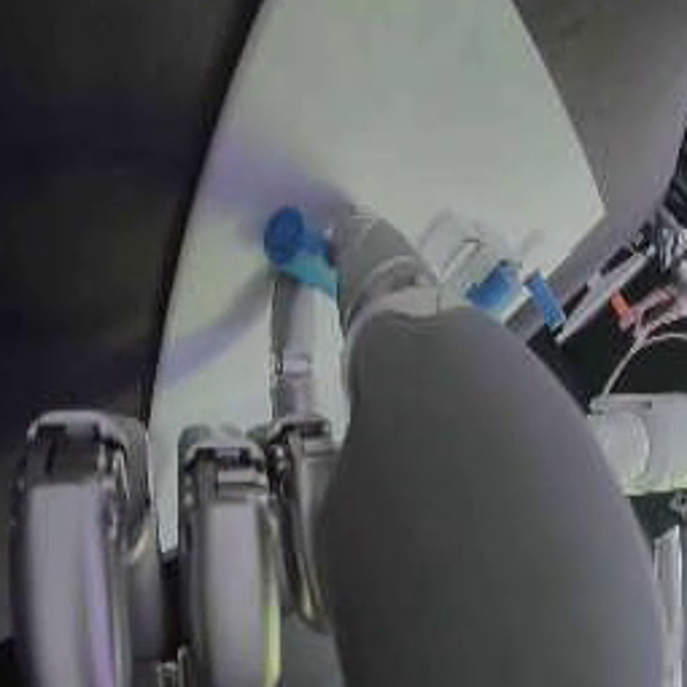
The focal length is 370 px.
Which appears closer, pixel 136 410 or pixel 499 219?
pixel 136 410

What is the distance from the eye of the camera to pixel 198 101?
0.239ft

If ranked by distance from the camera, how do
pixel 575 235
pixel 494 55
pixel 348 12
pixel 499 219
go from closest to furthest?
pixel 348 12 < pixel 494 55 < pixel 499 219 < pixel 575 235

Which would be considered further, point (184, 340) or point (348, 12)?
point (184, 340)

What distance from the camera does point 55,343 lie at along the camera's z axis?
89 mm

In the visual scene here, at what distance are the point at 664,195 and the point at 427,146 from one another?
705 millimetres

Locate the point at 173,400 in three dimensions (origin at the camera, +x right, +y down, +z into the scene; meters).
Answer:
(-0.071, 0.018, 0.142)

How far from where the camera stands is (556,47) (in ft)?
0.364

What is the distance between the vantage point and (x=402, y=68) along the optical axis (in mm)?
92

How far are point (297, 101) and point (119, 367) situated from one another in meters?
0.091

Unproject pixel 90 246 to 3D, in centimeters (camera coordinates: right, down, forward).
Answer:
(-6.4, -2.1, 7.9)

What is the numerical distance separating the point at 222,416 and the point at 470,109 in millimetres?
155

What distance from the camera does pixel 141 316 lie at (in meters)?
0.107

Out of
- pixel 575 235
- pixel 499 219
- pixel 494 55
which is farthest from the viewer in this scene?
pixel 575 235

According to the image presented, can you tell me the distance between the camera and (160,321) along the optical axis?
0.114 metres

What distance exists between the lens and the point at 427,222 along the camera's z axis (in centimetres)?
15.6

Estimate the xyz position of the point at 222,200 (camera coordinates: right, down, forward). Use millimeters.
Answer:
(-33, -31, 93)

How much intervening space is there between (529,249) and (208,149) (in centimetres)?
24.4

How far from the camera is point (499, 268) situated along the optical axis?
0.601 feet

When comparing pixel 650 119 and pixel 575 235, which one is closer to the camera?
pixel 650 119

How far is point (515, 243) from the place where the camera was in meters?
0.228

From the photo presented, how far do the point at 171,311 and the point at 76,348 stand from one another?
3.2 centimetres

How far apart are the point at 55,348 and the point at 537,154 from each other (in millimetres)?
213
